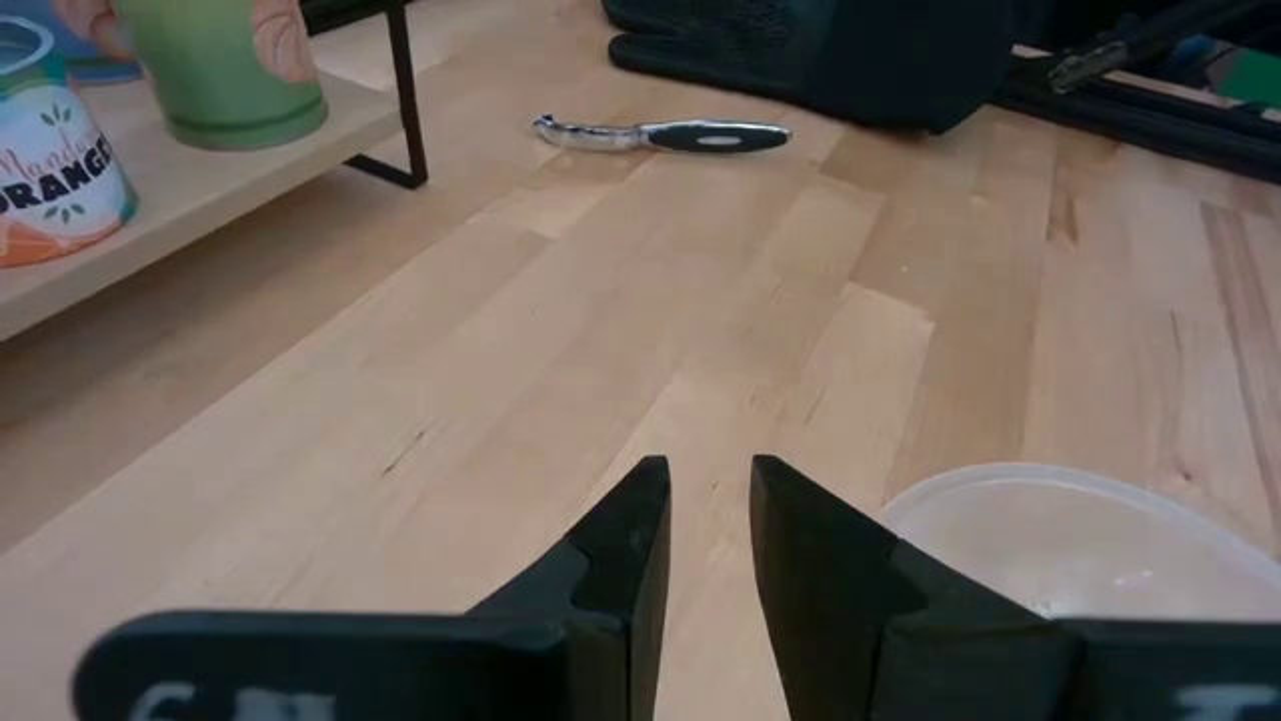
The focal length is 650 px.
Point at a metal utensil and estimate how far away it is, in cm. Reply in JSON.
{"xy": [695, 137], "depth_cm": 40.3}
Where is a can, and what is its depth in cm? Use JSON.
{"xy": [69, 199], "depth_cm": 21.4}
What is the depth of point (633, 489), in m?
0.09
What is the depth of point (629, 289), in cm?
31.1
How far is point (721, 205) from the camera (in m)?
0.37
